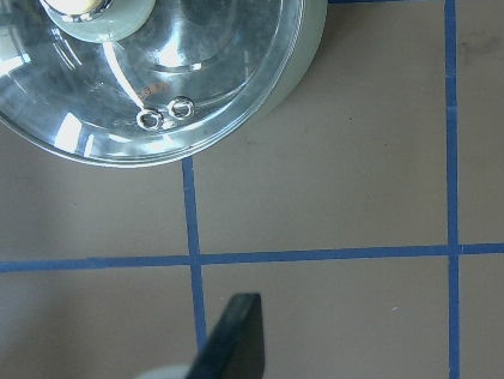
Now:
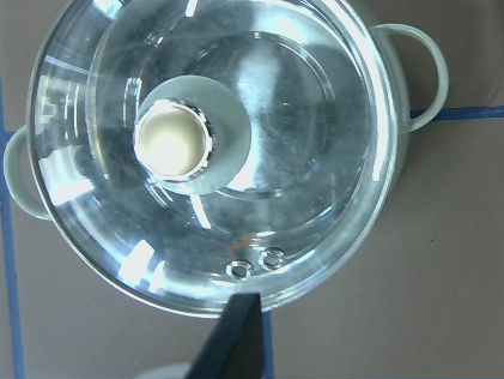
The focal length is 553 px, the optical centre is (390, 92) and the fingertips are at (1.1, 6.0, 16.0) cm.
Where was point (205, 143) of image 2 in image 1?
out of view
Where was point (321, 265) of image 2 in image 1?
[233, 119]
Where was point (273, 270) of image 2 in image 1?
[184, 121]
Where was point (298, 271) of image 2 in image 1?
[210, 125]
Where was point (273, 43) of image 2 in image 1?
out of view
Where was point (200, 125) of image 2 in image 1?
out of view
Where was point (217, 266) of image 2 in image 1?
[127, 116]
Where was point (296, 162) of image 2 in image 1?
[215, 37]
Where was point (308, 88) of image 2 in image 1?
out of view
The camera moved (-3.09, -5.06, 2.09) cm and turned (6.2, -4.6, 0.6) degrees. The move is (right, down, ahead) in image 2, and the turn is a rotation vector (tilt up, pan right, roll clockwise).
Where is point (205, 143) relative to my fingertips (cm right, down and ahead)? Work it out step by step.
Match in image 1: out of view, so can't triangulate
Depth ≈ 29.4 cm
Right of the camera = (x - centre x) × depth / focal length = (205 - 390) × 29.4 / 553 = -9.8 cm
Down from the camera = (y - centre y) × depth / focal length = (143 - 92) × 29.4 / 553 = 2.7 cm
From the fingertips = (right, down, depth) - fingertips = (-9.8, 2.7, 29.4) - (1.1, 6.0, 16.0) = (-10.9, -3.3, 13.4) cm
Would the fingertips close on that exact spot? no
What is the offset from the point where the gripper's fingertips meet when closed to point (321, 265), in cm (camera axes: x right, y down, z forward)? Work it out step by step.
Match in image 1: (233, 119)
Lens distortion: small
Corrected for the turn = (233, 119) rotated by (-6.2, 4.6, -0.6) degrees = (279, 180)
Parallax in y = 180 - 265 = -85 px
Pixels from centre = 180 - 92 = 88 px
Depth = (focal length × move down - pixels from centre × move ahead) / parallax = (553 × (-5.06) - 88 × 2.09) / (-85) = (-2798.18 - 183.92) / (-85) = -2982.1 / (-85) = 35.1 cm
Right of the camera = (x - centre x) × depth / focal length = (321 - 390) × 35.1 / 553 = -4.4 cm
Down from the camera = (y - centre y) × depth / focal length = (265 - 92) × 35.1 / 553 = 11.0 cm
From the fingertips = (right, down, depth) - fingertips = (-4.4, 11.0, 35.1) - (1.1, 6.0, 16.0) = (-5.5, 5.0, 19.1) cm
Would the fingertips close on that exact spot? no
